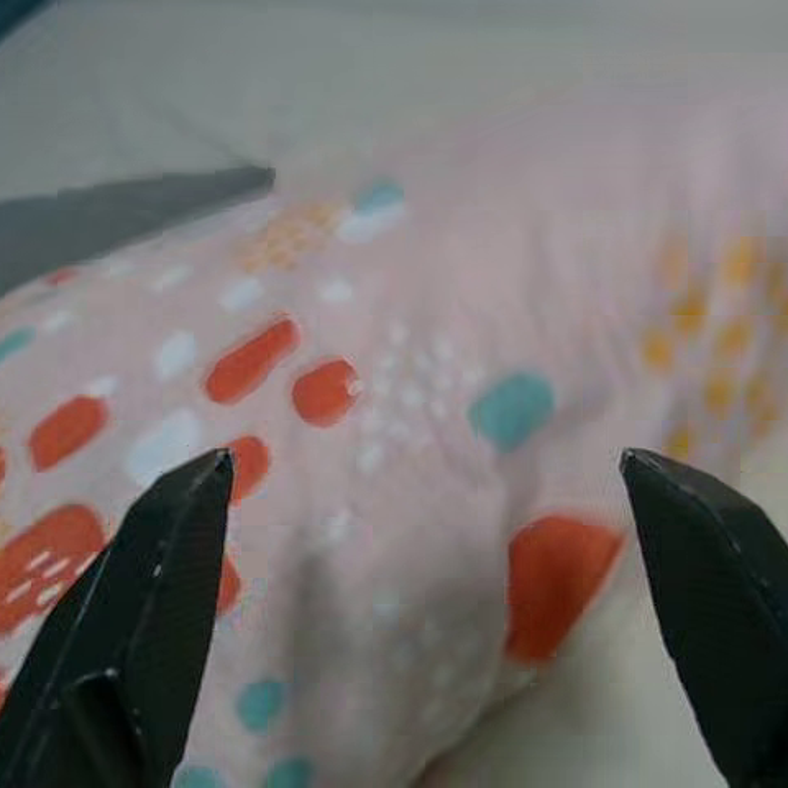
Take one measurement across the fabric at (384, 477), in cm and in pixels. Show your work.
Physical size ≈ 23.8 cm
Endpoints: (292, 196), (468, 729)
Size in the image = √((468 − 292)² + (729 − 196)²) = 561 px
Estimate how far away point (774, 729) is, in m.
0.072
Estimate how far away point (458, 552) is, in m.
0.210
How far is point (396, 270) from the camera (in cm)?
25.1
